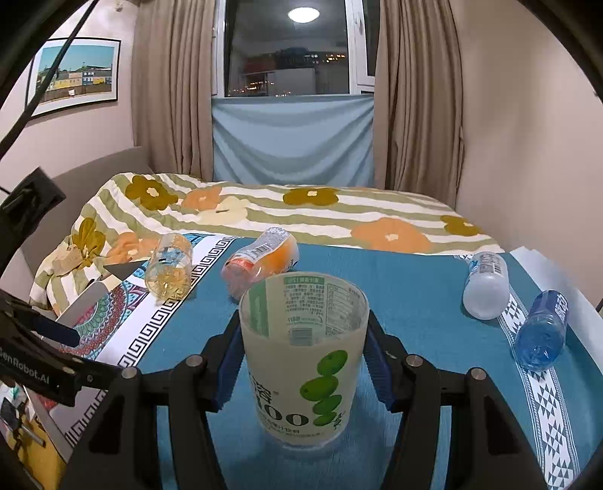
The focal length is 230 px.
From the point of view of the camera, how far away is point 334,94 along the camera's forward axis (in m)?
1.212

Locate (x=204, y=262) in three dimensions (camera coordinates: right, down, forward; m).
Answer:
(-0.145, 0.008, 0.323)

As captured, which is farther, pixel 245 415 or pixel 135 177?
pixel 135 177

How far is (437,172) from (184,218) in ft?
4.818

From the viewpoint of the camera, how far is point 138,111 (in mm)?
1072

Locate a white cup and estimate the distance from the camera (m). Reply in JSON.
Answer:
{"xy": [301, 383], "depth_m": 0.081}

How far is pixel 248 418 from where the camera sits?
0.140m

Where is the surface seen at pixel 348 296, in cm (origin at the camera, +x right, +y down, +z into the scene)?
(2.2, 1.9, 11.0)

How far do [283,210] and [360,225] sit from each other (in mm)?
322

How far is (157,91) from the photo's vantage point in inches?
39.88

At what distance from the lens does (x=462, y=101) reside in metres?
0.898

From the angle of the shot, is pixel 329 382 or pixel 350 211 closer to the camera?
pixel 329 382

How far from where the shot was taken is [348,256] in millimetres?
334

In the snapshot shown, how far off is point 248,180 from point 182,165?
0.485 meters

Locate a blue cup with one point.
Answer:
(543, 332)

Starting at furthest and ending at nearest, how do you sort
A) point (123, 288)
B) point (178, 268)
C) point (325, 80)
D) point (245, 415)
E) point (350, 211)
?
point (325, 80) > point (350, 211) > point (123, 288) > point (178, 268) > point (245, 415)

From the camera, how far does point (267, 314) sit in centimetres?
12.0

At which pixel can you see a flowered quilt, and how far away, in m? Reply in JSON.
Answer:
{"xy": [302, 211], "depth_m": 0.928}

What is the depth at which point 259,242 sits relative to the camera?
25.5 cm

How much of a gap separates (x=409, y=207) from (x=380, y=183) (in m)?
0.455
